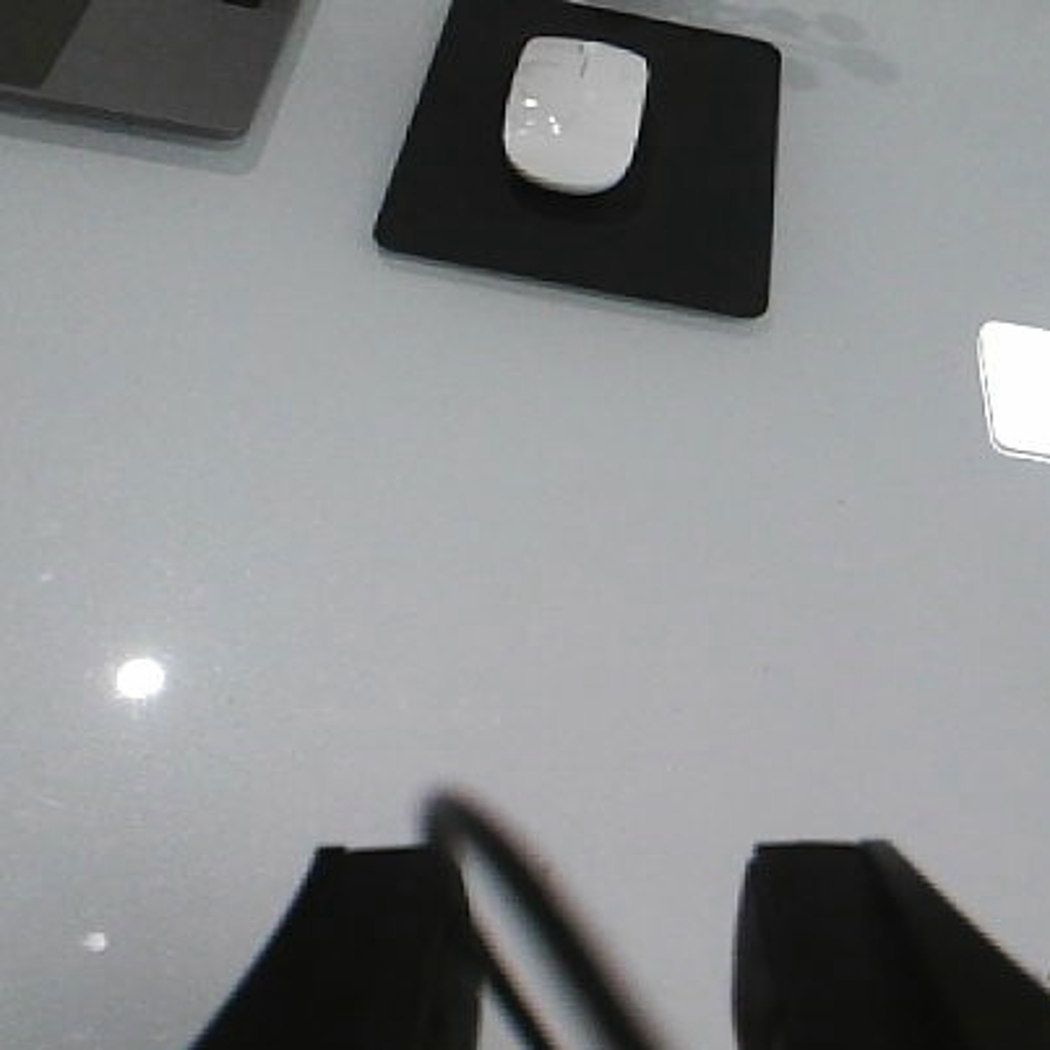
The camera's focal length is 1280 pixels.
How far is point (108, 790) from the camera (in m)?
0.369
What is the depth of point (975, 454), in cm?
50.0
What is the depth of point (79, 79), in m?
0.541
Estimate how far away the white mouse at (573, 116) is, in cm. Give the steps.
True span ≈ 5.8 cm
Endpoints: (506, 106), (640, 126)
Span in pixels = √((640 − 506)² + (126 − 106)²) = 135 px
Depth = focal length × true span ÷ span in pixels = 1280 × 5.8 ÷ 135 = 55.0 cm
